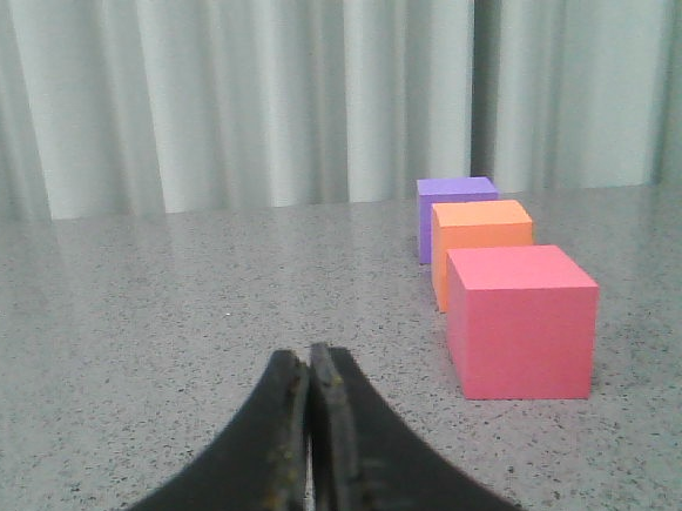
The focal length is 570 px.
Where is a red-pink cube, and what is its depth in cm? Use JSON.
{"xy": [524, 304], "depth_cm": 27.3}
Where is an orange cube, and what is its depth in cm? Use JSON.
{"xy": [500, 222], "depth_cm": 36.8}
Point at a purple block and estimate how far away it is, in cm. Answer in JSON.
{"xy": [436, 190], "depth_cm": 47.2}
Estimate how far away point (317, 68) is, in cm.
68.7
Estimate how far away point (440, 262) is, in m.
0.383
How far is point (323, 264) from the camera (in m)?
0.501
